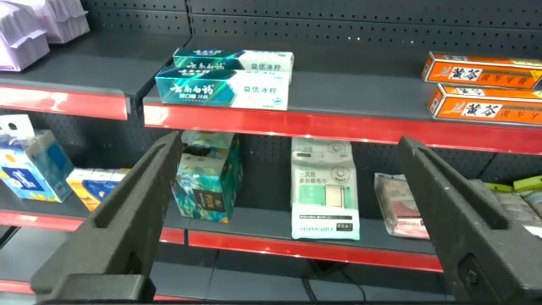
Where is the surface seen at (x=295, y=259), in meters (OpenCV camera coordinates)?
(0.088, 0.381, 1.043)

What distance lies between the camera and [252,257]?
104.0 centimetres

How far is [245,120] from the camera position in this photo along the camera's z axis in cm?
44.8

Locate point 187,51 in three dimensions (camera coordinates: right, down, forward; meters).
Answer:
(-0.152, -0.194, 0.499)

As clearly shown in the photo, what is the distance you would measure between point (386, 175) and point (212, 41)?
63.2 cm

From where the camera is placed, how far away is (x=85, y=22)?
2.050ft

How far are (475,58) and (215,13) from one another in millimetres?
534

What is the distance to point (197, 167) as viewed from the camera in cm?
61.3

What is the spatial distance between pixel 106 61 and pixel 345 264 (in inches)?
39.06

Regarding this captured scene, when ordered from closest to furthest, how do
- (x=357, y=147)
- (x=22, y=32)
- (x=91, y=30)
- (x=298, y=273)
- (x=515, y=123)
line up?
(x=515, y=123), (x=22, y=32), (x=91, y=30), (x=357, y=147), (x=298, y=273)

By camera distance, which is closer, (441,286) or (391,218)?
(391,218)

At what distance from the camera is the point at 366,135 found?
44.1 centimetres

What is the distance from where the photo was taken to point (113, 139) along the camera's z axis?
34.95 inches

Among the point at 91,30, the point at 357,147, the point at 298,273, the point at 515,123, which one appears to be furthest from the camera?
the point at 298,273

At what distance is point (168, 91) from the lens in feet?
1.42

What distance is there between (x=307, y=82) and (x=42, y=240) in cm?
120.3

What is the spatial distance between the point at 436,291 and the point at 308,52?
3.237ft

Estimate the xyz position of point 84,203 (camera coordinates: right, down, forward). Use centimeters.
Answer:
(-47.7, 11.5, 69.9)

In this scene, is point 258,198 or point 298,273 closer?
point 258,198

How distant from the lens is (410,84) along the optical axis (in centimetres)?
51.5

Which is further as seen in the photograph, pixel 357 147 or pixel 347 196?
pixel 357 147

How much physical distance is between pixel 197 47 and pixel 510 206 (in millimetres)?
932

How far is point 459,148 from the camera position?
438mm
